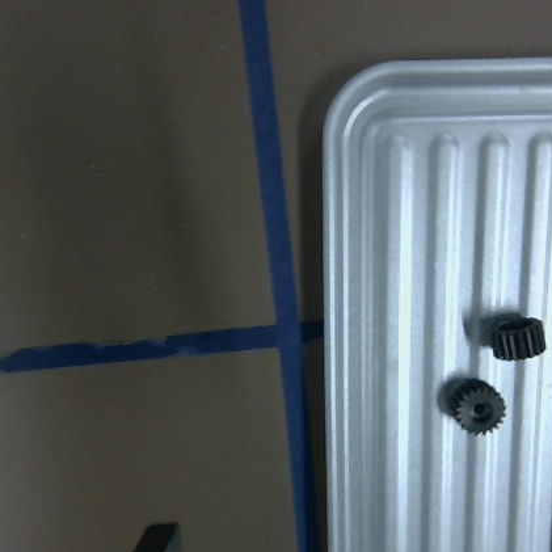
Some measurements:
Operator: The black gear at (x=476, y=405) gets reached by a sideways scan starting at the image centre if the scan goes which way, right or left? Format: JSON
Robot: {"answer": "right"}
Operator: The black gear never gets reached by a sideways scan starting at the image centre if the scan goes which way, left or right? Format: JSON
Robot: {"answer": "left"}
